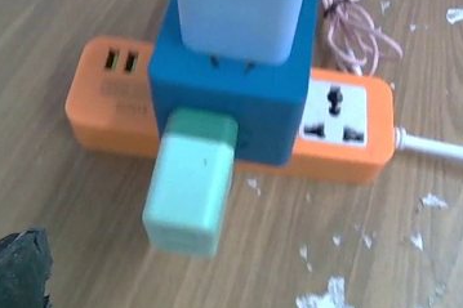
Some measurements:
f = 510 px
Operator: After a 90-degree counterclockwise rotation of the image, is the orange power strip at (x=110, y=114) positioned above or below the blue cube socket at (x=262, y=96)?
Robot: below
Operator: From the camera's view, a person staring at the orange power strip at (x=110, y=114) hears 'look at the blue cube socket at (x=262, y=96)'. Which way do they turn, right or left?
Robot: right
